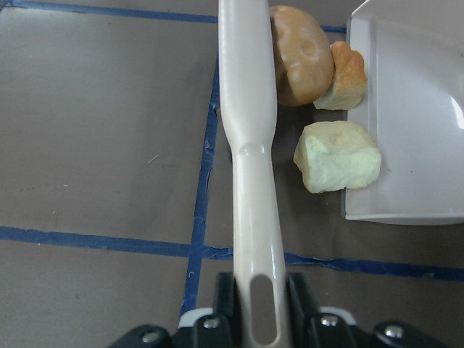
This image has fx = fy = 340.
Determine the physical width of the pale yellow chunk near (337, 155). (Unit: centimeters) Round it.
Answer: 6 centimeters
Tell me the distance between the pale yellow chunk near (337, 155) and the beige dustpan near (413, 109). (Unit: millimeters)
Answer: 121 millimeters
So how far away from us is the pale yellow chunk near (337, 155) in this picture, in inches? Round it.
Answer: 10 inches
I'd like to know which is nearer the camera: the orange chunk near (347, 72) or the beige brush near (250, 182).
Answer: The beige brush
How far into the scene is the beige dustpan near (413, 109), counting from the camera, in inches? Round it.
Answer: 12 inches
